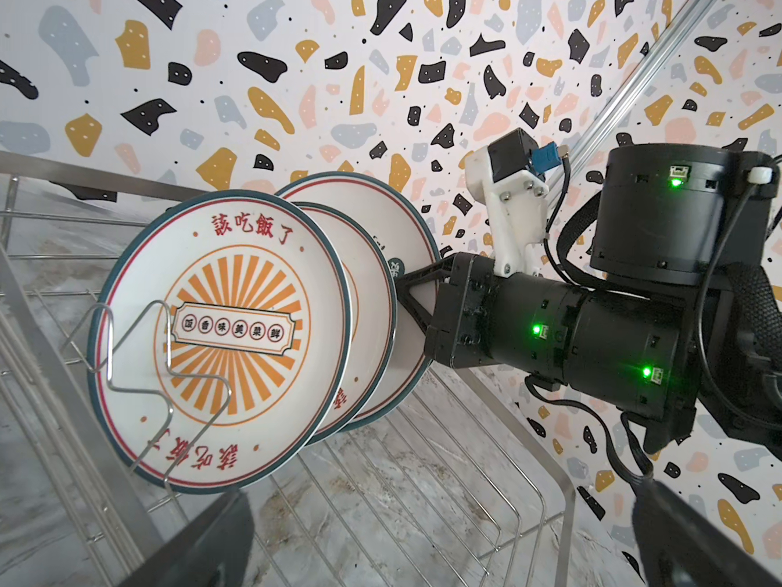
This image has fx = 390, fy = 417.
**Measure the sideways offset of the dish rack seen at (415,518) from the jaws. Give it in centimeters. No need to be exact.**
2cm to the left, roughly.

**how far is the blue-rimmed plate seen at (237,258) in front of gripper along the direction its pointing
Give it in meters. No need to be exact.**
Approximately 0.19m.

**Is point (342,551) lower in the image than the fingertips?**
Yes.

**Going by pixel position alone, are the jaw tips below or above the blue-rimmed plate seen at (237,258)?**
The jaw tips appear below the blue-rimmed plate seen at (237,258) in the image.

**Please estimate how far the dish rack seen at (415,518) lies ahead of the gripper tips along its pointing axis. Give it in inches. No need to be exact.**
7in in the pointing direction.

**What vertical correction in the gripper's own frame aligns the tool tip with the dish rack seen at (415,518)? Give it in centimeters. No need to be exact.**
Go 27cm down.

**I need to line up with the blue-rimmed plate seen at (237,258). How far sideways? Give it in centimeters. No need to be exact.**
Should be 14cm to the left.

